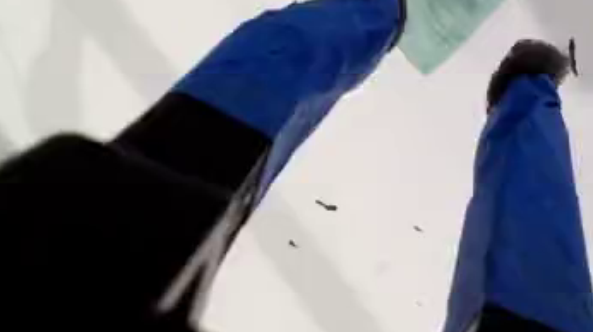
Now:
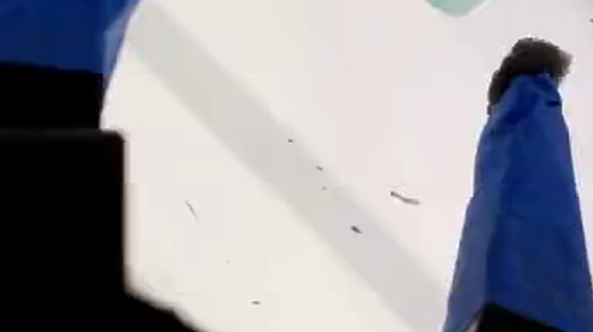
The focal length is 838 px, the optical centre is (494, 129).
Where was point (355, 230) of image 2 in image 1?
[292, 244]
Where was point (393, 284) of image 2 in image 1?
[321, 302]
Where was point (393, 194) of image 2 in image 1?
[317, 202]
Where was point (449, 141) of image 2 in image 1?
[354, 141]
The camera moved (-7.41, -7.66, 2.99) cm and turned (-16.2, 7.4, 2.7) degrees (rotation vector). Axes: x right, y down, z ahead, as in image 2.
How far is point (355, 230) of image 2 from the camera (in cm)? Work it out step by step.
Match in image 1: (292, 244)
Lens distortion: small
Without the rotation = (292, 244) rotated by (16.2, -7.4, -2.7) degrees = (173, 18)
Shift in y = 18 − 230 = -212 px
Pixels from centre = 18 − 129 = -111 px
Depth = (focal length × move down − pixels from centre × move ahead) / shift = (838 × (-7.66) − (-111) × 2.99) / (-212) = (-6419.08 − (-331.89)) / (-212) = -6087.19 / (-212) = 28.7 cm
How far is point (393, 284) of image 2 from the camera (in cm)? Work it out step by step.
Match in image 1: (321, 302)
Lens distortion: small
Without the rotation = (321, 302) rotated by (16.2, -7.4, -2.7) degrees = (211, 75)
Shift in y = 75 − 284 = -209 px
Pixels from centre = 75 − 129 = -54 px
Depth = (focal length × move down − pixels from centre × move ahead) / shift = (838 × (-7.66) − (-54) × 2.99) / (-209) = (-6419.08 − (-161.46)) / (-209) = -6257.62 / (-209) = 29.9 cm
